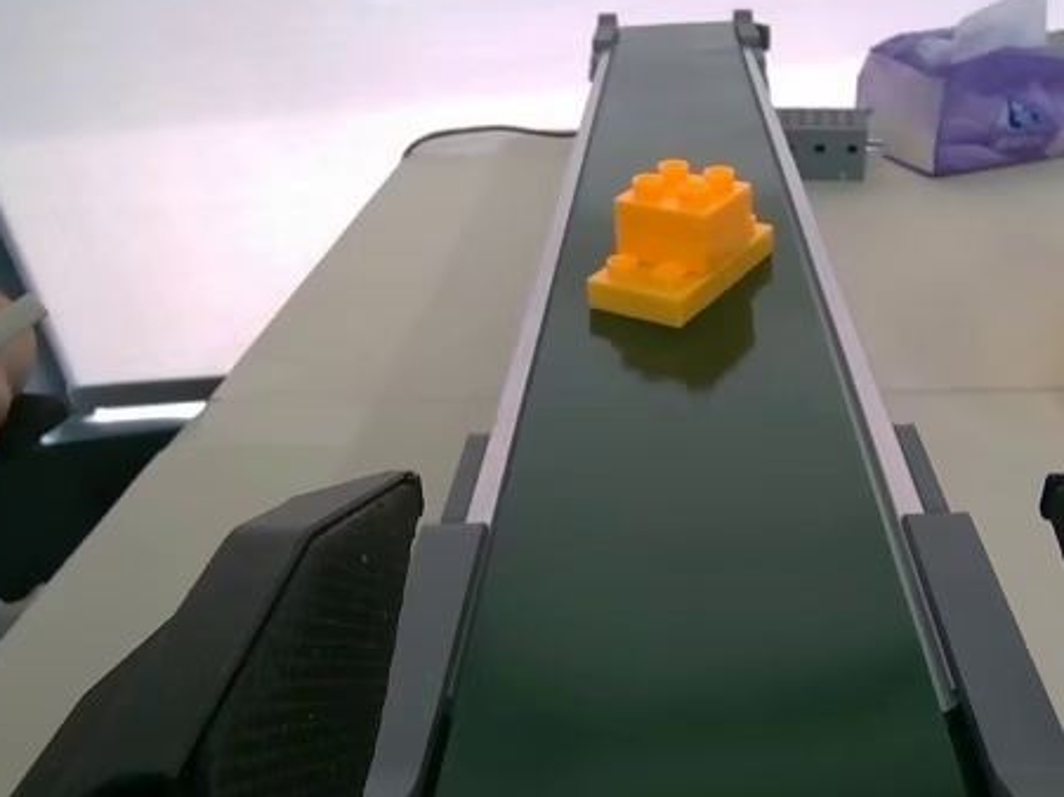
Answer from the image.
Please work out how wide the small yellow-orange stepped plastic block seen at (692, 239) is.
Approx. 0.046 metres.
